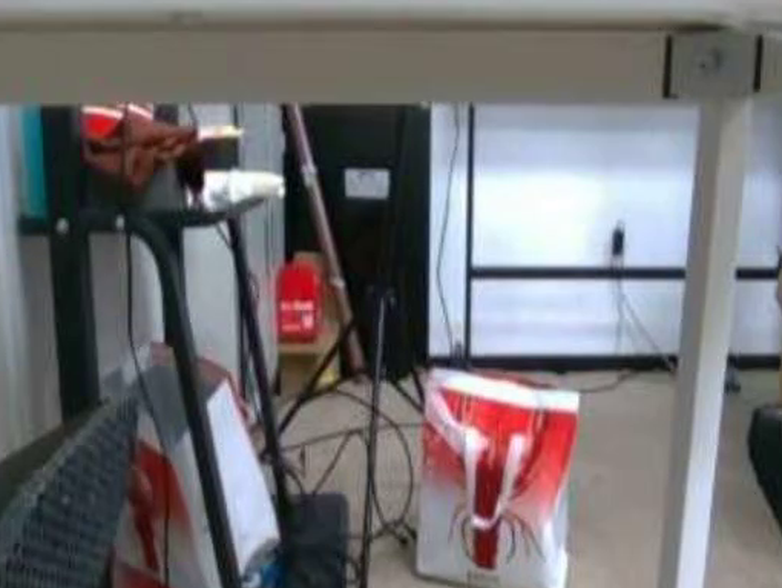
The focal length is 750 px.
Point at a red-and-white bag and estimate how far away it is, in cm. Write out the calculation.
Pixel: (499, 435)
Edges: (422, 481), (566, 491)
Span in pixels = sqrt((566 - 422)**2 + (491 - 481)**2) = 144 px
Real span ~ 28.0 cm
Distance from the camera = focal length * real span / span in pixels = 750 * 28.0 / 144 = 145.8 cm
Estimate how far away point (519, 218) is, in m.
2.967
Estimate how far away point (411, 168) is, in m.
2.845
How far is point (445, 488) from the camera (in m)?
1.489
